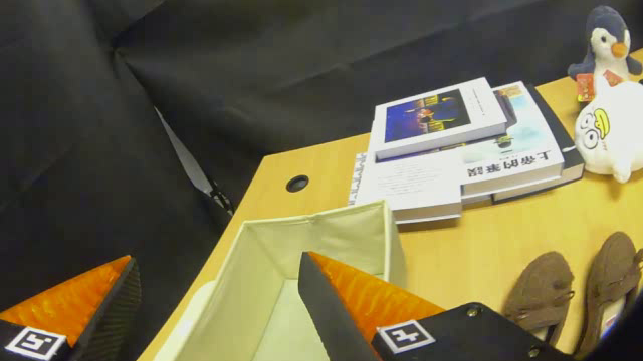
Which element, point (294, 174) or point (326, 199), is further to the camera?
point (294, 174)

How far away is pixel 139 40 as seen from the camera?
2.472 ft

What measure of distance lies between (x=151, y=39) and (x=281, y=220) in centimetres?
74.6

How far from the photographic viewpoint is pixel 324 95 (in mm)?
822

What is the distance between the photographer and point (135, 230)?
798mm

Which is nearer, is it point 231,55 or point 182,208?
point 231,55

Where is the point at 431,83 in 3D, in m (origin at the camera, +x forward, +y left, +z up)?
(0.761, -0.287, 0.255)

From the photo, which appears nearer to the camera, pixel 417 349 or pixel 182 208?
pixel 417 349

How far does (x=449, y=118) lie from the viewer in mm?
540

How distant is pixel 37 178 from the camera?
55.3 cm

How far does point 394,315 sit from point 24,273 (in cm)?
79.8

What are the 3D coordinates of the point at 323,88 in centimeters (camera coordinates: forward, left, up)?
(81.0, -1.1, 26.3)

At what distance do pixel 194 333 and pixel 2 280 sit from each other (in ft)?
1.83

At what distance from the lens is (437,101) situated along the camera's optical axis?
1.947 feet

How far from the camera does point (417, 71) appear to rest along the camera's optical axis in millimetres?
745

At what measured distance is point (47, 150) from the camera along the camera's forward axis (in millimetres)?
579

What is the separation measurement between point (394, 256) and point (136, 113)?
2.781ft
